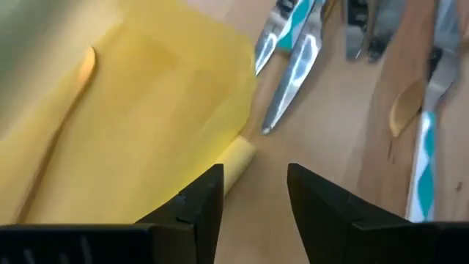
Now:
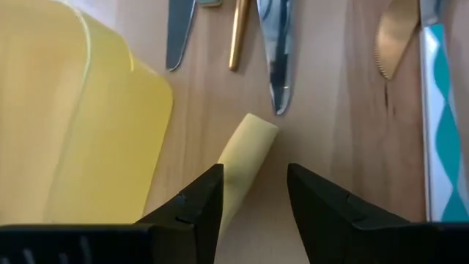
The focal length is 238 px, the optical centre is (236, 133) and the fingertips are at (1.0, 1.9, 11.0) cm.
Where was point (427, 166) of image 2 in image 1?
[409, 203]
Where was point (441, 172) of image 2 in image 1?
[418, 208]
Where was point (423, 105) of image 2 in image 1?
[413, 162]
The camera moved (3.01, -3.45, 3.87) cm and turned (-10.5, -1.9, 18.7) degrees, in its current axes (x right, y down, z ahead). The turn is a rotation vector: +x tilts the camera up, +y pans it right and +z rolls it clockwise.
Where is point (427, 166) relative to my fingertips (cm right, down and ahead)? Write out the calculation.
Match in image 1: (409, 203)
Lens distortion: small
Without the rotation = (409, 203) rotated by (10.5, 1.9, -18.7) degrees = (425, 99)
Shift in y = 99 - 166 = -67 px
Pixels from centre = 99 - 133 = -34 px
Depth = (focal length × move down - pixels from centre × move ahead) / shift = (238 × (-3.45) - (-34) × 3.87) / (-67) = (-821.1 - (-131.58)) / (-67) = -689.52 / (-67) = 10.3 cm
Right of the camera = (x - centre x) × depth / focal length = (427 - 236) × 10.3 / 238 = 8.3 cm
Down from the camera = (y - centre y) × depth / focal length = (166 - 133) × 10.3 / 238 = 1.4 cm
From the fingertips = (right, down, depth) - fingertips = (8.3, 1.4, 10.3) - (1.0, 1.9, 11.0) = (7.3, -0.5, -0.7) cm
Between the fingers? no
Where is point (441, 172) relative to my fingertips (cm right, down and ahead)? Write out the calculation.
Match in image 1: (418, 208)
Lens distortion: small
Without the rotation = (418, 208) rotated by (10.5, 1.9, -18.7) degrees = (435, 101)
Shift in y = 101 - 172 = -71 px
Pixels from centre = 101 - 133 = -32 px
Depth = (focal length × move down - pixels from centre × move ahead) / shift = (238 × (-3.45) - (-32) × 3.87) / (-71) = (-821.1 - (-123.84)) / (-71) = -697.26 / (-71) = 9.8 cm
Right of the camera = (x - centre x) × depth / focal length = (441 - 236) × 9.8 / 238 = 8.4 cm
Down from the camera = (y - centre y) × depth / focal length = (172 - 133) × 9.8 / 238 = 1.6 cm
From the fingertips = (right, down, depth) - fingertips = (8.4, 1.6, 9.8) - (1.0, 1.9, 11.0) = (7.4, -0.3, -1.2) cm
Between the fingers? no
